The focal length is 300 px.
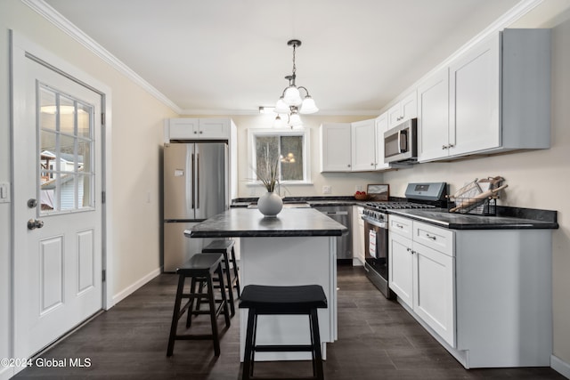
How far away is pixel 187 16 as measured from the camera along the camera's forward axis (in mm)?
2215

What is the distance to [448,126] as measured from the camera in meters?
2.44

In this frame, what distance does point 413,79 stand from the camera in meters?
3.56

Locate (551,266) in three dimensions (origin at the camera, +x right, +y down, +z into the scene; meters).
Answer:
(1.63, 0.47, 1.85)

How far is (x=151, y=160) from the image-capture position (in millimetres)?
3869

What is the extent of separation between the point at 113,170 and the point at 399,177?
3556 mm

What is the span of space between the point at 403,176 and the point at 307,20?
262 cm

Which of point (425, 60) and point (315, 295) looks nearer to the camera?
point (315, 295)

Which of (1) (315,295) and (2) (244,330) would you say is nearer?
(1) (315,295)

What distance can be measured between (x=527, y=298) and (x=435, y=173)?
1665 millimetres

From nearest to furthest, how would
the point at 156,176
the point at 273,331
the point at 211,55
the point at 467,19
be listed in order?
the point at 273,331 < the point at 467,19 < the point at 211,55 < the point at 156,176

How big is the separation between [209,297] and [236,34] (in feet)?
6.71

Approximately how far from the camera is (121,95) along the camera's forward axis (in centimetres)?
312

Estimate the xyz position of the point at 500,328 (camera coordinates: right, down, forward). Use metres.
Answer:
(1.32, 0.85, 1.86)

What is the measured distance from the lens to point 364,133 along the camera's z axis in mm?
4445

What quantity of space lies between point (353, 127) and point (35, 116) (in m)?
3.78

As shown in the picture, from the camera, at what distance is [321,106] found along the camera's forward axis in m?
4.62

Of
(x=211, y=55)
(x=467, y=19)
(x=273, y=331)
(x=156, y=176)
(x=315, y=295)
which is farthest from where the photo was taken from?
(x=156, y=176)

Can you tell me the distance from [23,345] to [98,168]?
56.0 inches

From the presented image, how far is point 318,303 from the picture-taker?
4.56 feet

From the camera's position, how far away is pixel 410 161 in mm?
3422

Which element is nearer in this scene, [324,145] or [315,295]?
[315,295]

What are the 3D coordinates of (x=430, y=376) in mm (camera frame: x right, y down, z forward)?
(862, 1107, 1794)
